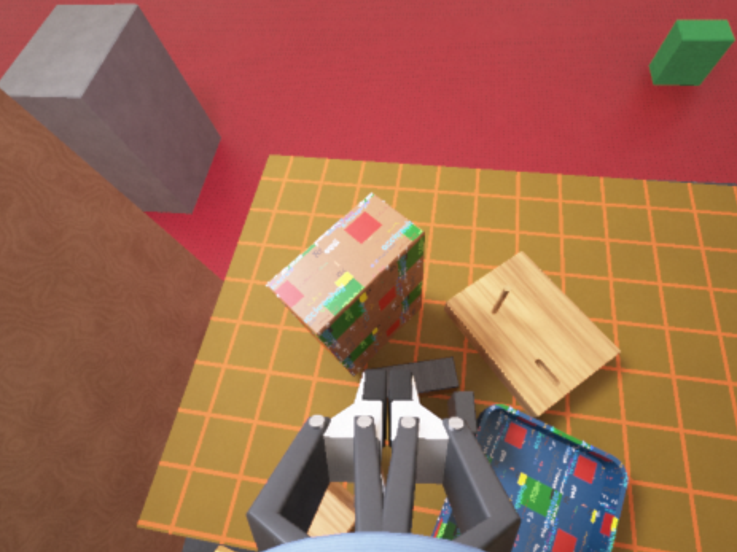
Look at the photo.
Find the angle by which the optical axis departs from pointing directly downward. around 28 degrees
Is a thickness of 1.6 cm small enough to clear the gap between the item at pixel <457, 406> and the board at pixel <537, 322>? yep
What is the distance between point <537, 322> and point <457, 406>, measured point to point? around 10.4 cm
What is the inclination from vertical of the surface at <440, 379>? around 89 degrees
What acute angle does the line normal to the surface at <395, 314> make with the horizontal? around 0 degrees
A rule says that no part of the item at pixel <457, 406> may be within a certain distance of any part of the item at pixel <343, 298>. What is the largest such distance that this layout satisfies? around 6.8 cm
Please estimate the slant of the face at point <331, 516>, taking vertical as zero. around 90 degrees
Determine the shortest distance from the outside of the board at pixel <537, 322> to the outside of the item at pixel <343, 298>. around 1.9 cm
